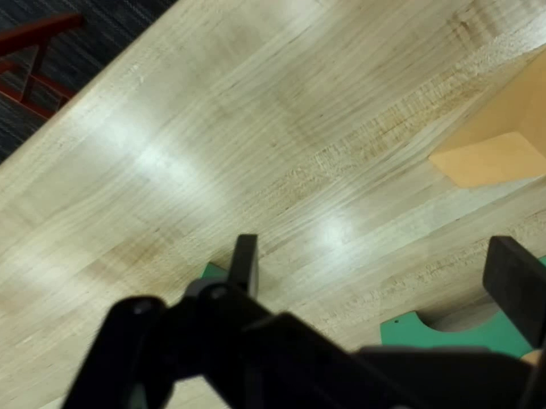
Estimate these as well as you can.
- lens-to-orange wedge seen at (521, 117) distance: 23 cm
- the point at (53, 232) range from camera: 36 cm
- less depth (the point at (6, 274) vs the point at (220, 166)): The point at (220, 166)
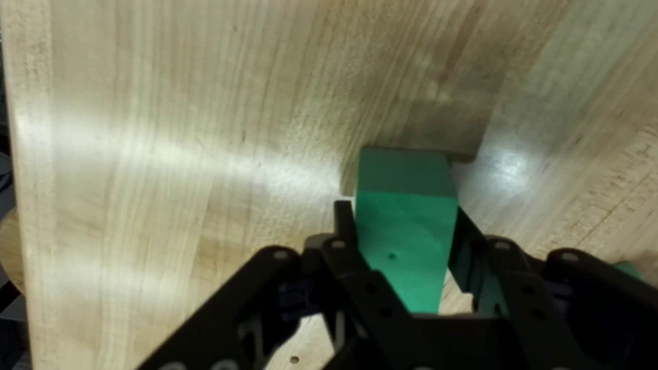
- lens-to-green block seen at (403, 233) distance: 14 cm
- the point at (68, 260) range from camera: 23 cm
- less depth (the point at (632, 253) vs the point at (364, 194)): The point at (364, 194)
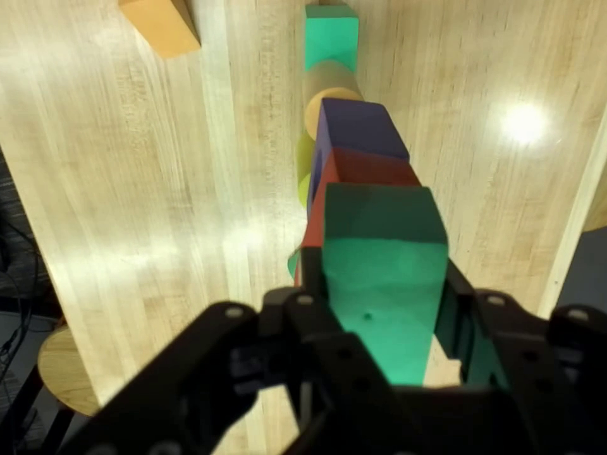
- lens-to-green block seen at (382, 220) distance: 15 cm
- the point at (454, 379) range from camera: 64 cm
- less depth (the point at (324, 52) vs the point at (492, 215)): The point at (324, 52)
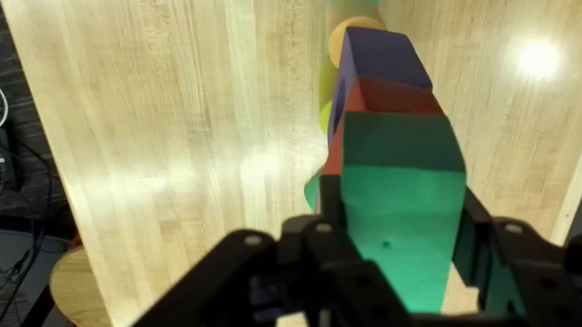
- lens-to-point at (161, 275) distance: 61 cm
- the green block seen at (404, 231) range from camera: 15 cm
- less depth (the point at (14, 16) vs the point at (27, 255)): The point at (14, 16)
